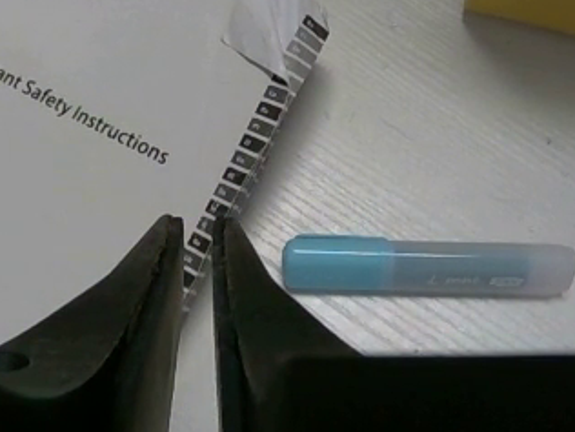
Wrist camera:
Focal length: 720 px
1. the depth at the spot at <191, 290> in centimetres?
29.5
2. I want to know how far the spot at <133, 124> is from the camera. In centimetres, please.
31.2
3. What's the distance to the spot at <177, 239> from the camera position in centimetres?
14.2
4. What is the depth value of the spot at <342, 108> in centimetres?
33.8
